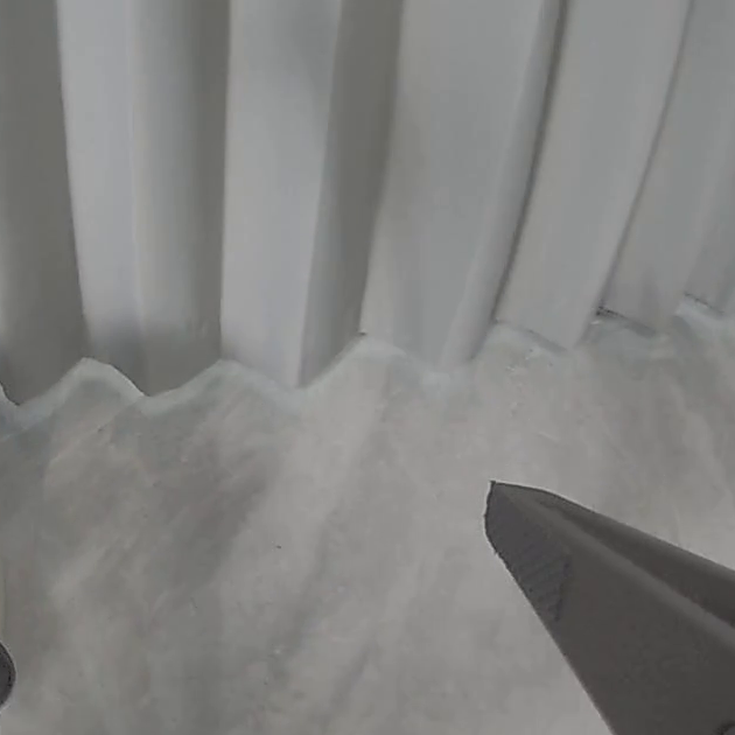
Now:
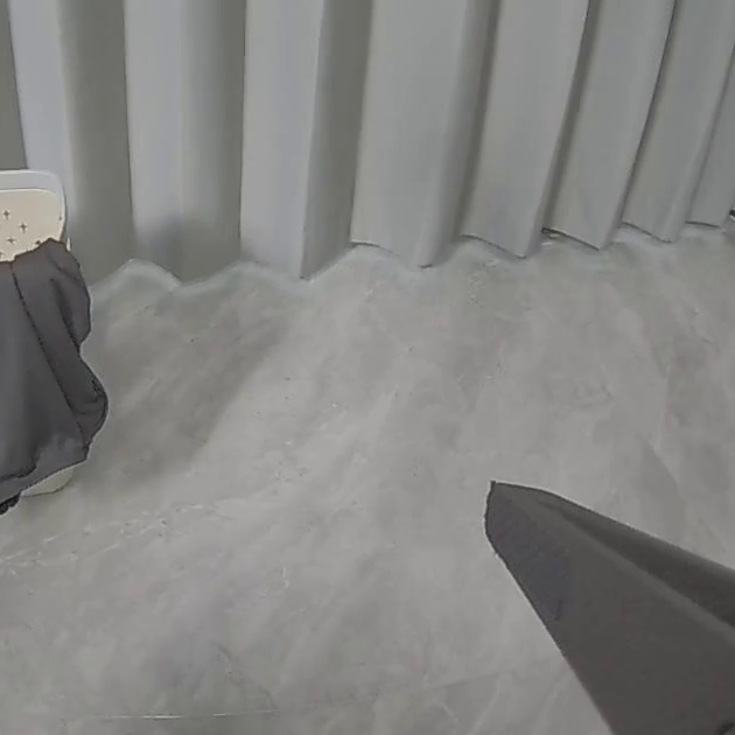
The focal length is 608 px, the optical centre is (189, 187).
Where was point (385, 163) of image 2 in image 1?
[408, 244]
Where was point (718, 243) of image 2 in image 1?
out of view
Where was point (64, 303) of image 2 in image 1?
out of view
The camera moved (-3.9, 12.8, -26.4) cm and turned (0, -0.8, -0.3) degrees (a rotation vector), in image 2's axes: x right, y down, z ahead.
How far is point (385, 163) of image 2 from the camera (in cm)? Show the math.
Match in image 1: (408, 244)
Lens distortion: too large to triangulate
Depth by eye ≈ 110.1 cm
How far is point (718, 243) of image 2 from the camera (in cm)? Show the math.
Match in image 1: out of view, so can't triangulate
Depth by eye ≈ 118.9 cm
